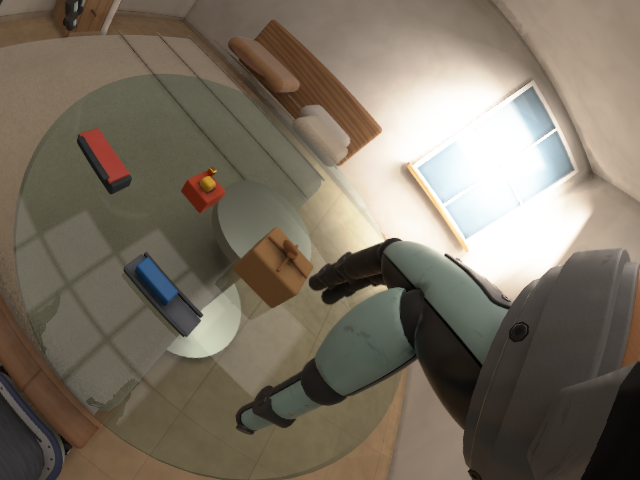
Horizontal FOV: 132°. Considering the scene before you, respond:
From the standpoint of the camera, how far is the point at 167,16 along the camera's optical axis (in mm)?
2331

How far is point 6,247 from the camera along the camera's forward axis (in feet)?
1.233

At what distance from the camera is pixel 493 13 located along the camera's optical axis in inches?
66.44

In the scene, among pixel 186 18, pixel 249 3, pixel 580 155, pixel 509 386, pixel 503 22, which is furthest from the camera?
pixel 186 18

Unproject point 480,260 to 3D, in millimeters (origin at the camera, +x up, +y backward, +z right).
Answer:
(-229, -2735, 1792)

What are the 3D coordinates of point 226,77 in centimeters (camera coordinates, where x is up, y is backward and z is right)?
(111.0, -159.5, -63.9)

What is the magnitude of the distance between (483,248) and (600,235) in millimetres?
1439

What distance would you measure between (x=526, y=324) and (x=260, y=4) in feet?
11.908

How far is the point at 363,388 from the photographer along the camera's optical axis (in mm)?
78

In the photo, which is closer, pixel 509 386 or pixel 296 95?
pixel 509 386

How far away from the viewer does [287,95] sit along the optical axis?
2.409 meters

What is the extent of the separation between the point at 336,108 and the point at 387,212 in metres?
1.345

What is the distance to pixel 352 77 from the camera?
2522mm

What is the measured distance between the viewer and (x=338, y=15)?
2.210 meters

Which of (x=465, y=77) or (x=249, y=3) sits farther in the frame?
(x=249, y=3)

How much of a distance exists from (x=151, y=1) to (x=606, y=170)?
5.279m

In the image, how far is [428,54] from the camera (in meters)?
2.160

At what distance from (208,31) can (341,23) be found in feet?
5.718

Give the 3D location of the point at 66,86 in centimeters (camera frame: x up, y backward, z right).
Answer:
(62.4, -66.0, -103.0)

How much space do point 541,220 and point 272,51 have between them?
10.753 ft

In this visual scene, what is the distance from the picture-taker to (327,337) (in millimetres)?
86

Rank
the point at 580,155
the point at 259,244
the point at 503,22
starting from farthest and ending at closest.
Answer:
the point at 580,155
the point at 503,22
the point at 259,244

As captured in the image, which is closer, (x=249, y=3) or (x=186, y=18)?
(x=249, y=3)
